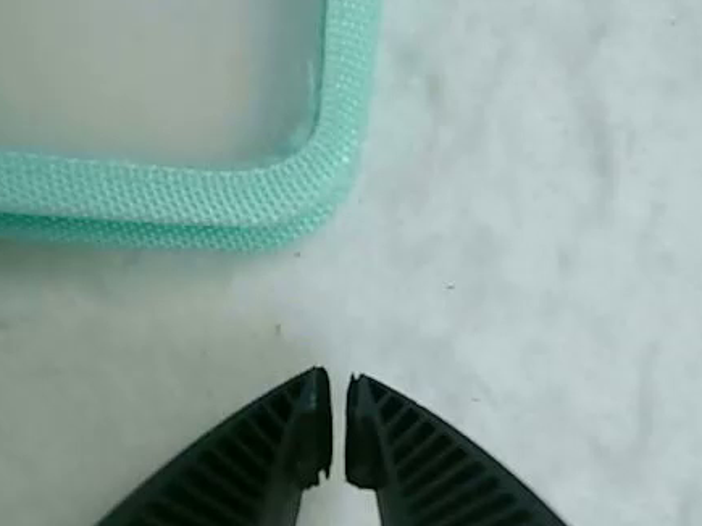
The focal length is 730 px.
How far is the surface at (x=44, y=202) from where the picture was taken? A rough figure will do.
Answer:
approx. 16 cm
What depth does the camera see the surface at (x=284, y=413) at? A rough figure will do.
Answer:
approx. 13 cm
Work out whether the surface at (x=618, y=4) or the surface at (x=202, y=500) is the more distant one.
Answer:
the surface at (x=618, y=4)
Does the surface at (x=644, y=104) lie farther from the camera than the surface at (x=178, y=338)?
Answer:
yes
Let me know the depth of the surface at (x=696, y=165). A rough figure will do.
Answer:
approx. 19 cm
